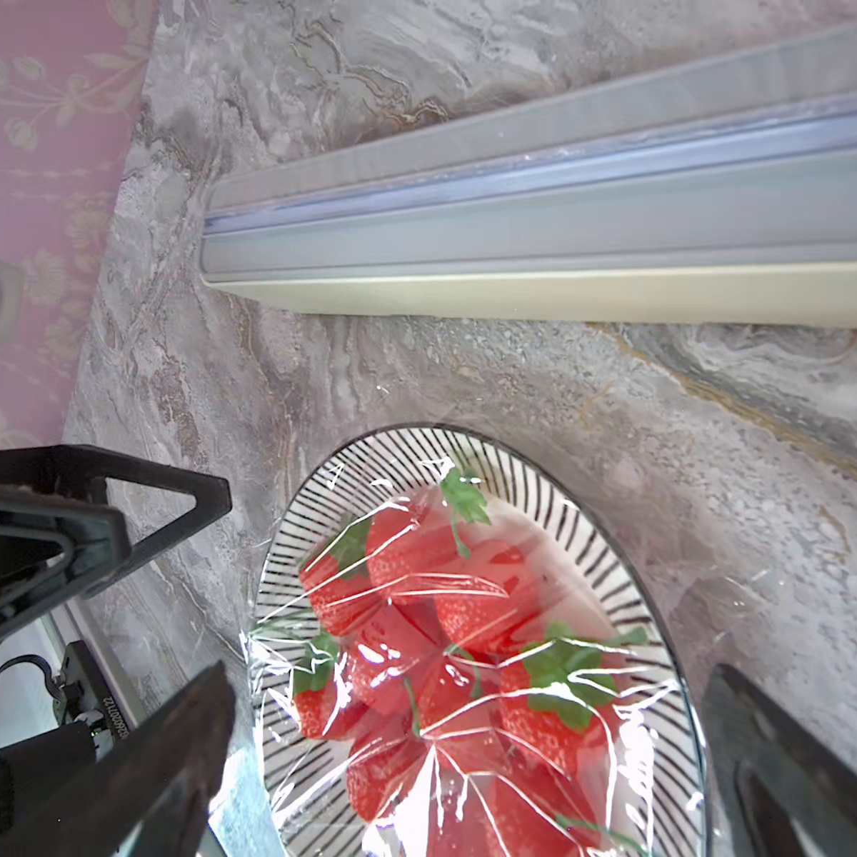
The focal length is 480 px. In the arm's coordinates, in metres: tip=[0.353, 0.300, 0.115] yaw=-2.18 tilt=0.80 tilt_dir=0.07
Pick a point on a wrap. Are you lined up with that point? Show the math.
Wrap: at (443, 668)
Spot straight below the gripper: (591, 612)
Offset right in the image ~ -0.048 m
Offset up in the image ~ -0.020 m
Image right, in the arm's axes = (cos(yaw), sin(yaw)) = (cos(-2.18), sin(-2.18)) = (-0.572, -0.820)
Image up, in the arm's axes = (-sin(yaw), cos(yaw)) = (0.820, -0.572)
Move = offset right * image right + offset up * image up = -0.048 * (-0.572, -0.820) + (-0.020) * (0.820, -0.572) = (0.011, 0.051) m
Target = tip + move = (0.353, 0.300) + (0.011, 0.051) = (0.364, 0.351) m
Distance to move = sqrt(0.011**2 + 0.051**2) = 0.052 m
Lined up (within 0.02 m)? 0.052 >= 0.02, so no
